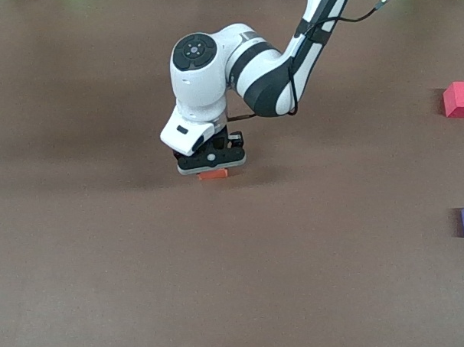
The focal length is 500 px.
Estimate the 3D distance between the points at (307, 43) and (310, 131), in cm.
41.3
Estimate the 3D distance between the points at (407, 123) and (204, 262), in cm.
55.1
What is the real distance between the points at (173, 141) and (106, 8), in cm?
57.7
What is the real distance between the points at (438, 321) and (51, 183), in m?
0.855
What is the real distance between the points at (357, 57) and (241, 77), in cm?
50.9
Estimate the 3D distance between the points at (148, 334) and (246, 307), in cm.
19.9
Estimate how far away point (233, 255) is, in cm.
104.8
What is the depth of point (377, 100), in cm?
117.3
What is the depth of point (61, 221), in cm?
108.2
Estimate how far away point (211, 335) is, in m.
0.995
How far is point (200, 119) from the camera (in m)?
0.845
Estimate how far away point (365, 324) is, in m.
0.998
